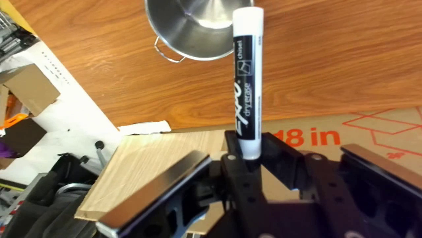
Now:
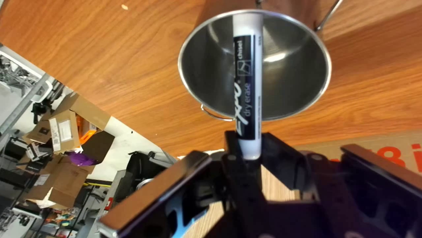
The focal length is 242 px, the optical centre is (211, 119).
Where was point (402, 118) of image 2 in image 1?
[306, 104]
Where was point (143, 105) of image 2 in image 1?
[97, 57]
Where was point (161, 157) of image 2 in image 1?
[95, 164]
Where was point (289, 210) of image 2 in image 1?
on the gripper
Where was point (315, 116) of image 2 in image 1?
hidden
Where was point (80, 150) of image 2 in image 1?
[2, 133]
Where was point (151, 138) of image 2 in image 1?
[97, 98]
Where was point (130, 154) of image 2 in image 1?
[59, 155]
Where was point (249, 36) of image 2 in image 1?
moved
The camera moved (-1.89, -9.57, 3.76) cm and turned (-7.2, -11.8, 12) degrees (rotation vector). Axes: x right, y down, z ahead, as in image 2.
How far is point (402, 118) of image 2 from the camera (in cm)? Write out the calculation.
Same point in image 1: (306, 104)
Lens distortion: small
Corrected for the turn = (306, 104) rotated by (7.2, 11.8, -12) degrees = (363, 42)
Shift in y = 42 - 118 = -76 px
Pixels from centre = 42 - 119 = -77 px
Depth = (focal length * move down - pixels from centre * move ahead) / shift = (242 * (-9.57) - (-77) * 3.76) / (-76) = (-2315.94 - (-289.52)) / (-76) = -2026.42 / (-76) = 26.7 cm
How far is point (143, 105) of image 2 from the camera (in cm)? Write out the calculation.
Same point in image 1: (97, 57)
Lens distortion: small
Corrected for the turn = (97, 57) rotated by (7.2, 11.8, -12) degrees = (138, 49)
Shift in y = 49 - 105 = -56 px
Pixels from centre = 49 - 119 = -70 px
Depth = (focal length * move down - pixels from centre * move ahead) / shift = (242 * (-9.57) - (-70) * 3.76) / (-56) = (-2315.94 - (-263.2)) / (-56) = -2052.74 / (-56) = 36.7 cm
